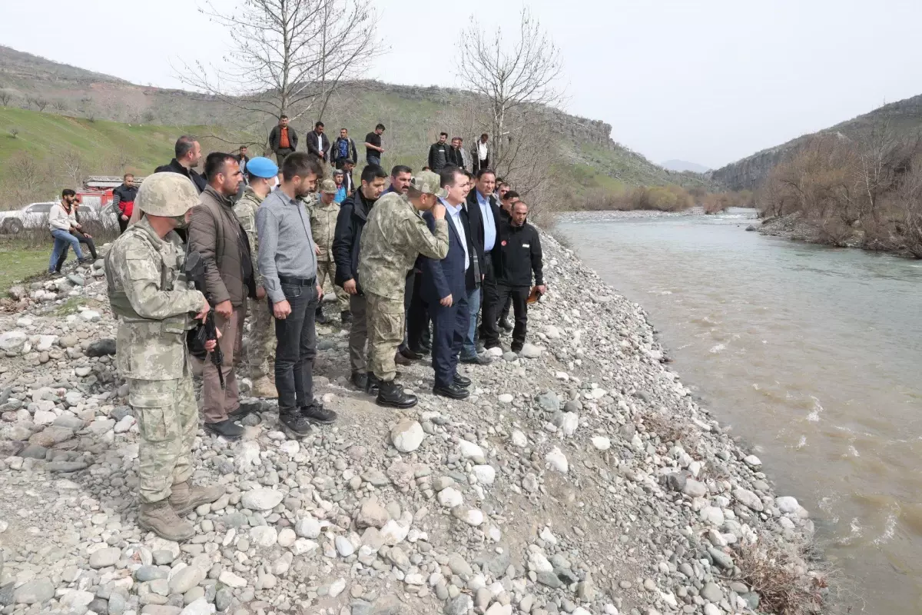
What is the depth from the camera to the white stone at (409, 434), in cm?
393.2
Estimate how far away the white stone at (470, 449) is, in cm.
402.7
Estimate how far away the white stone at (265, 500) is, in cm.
321.5
